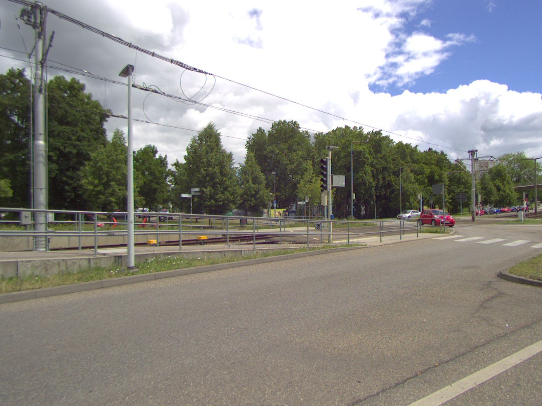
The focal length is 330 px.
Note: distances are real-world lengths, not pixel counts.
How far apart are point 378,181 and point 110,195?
160ft

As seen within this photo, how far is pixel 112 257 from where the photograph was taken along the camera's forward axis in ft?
22.6

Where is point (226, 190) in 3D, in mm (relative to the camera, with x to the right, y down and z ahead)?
(-4026, -1077, 30025)

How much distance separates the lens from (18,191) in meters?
26.9

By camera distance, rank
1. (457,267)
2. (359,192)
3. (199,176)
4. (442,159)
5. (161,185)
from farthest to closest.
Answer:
(442,159) > (359,192) > (161,185) > (199,176) > (457,267)

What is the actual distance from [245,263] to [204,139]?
2432 cm

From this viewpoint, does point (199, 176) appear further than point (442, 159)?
No

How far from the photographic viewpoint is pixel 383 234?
56.6ft

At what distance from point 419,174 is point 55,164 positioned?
62.6 m

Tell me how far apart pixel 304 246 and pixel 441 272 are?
4.00m

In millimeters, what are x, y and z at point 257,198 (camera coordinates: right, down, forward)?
(-1631, -484, 40239)

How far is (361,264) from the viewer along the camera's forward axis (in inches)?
332

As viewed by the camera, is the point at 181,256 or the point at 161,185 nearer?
the point at 181,256

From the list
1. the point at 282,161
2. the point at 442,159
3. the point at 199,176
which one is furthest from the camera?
the point at 442,159

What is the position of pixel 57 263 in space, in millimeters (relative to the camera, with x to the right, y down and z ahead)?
(-4119, 1121, 6347)

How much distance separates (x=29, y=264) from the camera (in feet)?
19.8

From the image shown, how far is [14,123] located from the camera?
27028mm

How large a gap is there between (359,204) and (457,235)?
46.0m

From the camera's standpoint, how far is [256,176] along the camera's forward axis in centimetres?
4019

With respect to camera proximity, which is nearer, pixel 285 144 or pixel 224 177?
pixel 224 177

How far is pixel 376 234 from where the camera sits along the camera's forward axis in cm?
1690

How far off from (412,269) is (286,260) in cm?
311

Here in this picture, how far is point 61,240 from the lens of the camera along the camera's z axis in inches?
576
